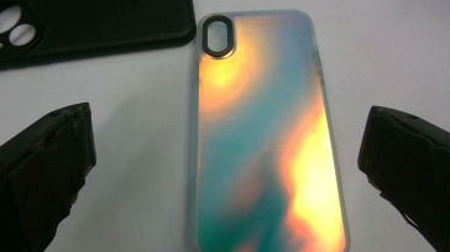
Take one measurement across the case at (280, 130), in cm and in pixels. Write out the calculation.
Physical size ≈ 8.0 cm
Opposite edges: (189, 130), (331, 130)
Size in the image = 331 - 189 = 142 px
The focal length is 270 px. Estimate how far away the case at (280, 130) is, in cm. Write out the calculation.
Distance = focal length × physical size / size in the image = 270 × 8.0 / 142 = 15.2 cm
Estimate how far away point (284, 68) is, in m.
0.16
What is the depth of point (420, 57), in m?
0.17
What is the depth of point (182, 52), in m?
0.18
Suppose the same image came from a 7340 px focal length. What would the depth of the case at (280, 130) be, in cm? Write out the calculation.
Distance = focal length × physical size / size in the image = 7340 × 8.0 / 142 = 413.5 cm
